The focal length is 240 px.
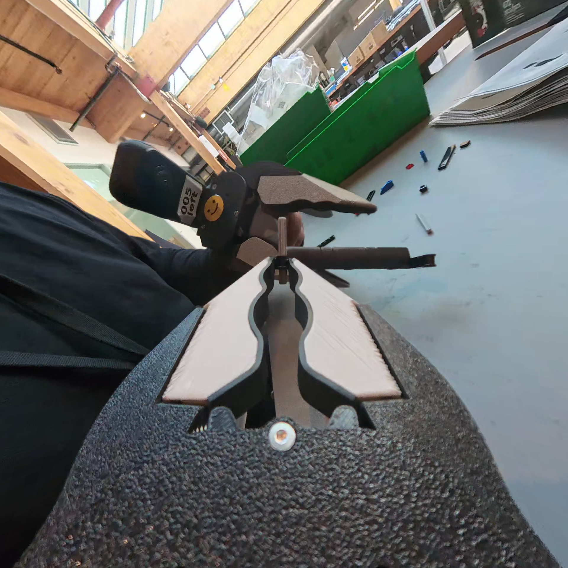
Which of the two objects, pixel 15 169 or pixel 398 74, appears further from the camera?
pixel 15 169

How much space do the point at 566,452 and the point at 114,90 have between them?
5879 millimetres

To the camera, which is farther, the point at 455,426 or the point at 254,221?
the point at 254,221

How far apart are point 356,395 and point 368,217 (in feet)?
0.990

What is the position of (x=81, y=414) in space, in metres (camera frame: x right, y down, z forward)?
(-0.150, 0.096, 0.176)

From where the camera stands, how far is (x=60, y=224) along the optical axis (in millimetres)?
275

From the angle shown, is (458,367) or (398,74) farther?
(398,74)

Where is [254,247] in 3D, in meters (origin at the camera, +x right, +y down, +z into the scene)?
(-0.026, -0.032, 0.210)

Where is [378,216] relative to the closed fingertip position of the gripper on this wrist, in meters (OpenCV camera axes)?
(0.122, -0.072, 0.155)

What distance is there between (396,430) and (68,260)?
326mm

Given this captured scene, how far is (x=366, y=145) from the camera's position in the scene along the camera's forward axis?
0.463 metres

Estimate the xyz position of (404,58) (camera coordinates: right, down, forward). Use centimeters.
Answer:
(21.4, -40.1, 42.4)

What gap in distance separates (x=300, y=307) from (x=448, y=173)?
0.278 meters

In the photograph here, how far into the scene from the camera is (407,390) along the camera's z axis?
65 mm

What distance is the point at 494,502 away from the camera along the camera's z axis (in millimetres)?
46

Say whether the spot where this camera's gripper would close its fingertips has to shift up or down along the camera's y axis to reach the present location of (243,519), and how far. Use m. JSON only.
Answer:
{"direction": "down", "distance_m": 0.054}

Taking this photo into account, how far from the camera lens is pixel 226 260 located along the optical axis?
0.225 metres

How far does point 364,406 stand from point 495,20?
31.30 inches

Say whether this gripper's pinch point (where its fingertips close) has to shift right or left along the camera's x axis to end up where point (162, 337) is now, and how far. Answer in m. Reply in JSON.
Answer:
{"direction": "left", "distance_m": 0.136}

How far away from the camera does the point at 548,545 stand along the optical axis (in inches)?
3.17

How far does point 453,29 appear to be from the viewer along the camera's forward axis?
1.899ft

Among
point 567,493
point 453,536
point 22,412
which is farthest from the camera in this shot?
point 22,412

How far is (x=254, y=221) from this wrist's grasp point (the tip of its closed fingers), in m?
0.091

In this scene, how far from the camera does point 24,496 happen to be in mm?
136

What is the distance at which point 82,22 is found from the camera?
2.932 metres

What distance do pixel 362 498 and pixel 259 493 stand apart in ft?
0.061

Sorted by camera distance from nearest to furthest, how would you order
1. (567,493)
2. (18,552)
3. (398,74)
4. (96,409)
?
(567,493) < (18,552) < (96,409) < (398,74)
